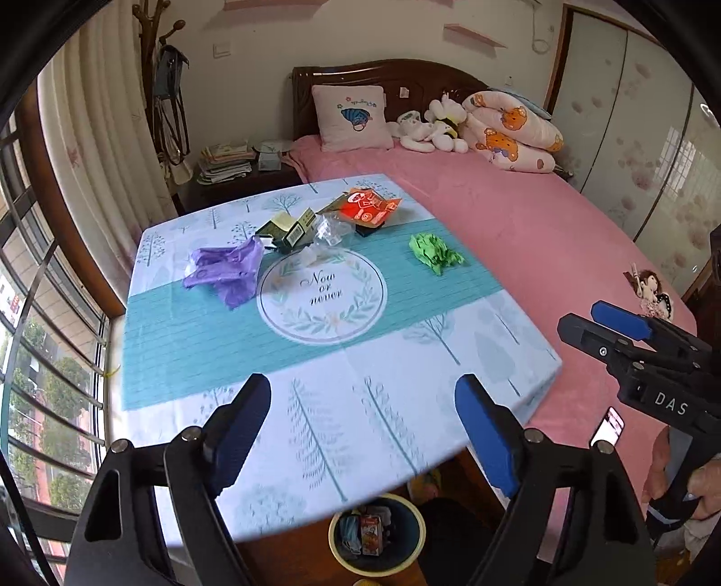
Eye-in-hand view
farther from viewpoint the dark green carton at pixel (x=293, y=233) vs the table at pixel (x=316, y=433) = dark green carton
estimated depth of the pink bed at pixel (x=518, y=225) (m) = 0.898
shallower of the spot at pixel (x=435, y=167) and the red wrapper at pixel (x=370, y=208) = red wrapper at pixel (x=370, y=208)
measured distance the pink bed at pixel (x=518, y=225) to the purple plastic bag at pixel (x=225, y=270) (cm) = 99.0
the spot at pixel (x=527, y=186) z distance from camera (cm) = 120.3
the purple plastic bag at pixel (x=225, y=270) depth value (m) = 0.373
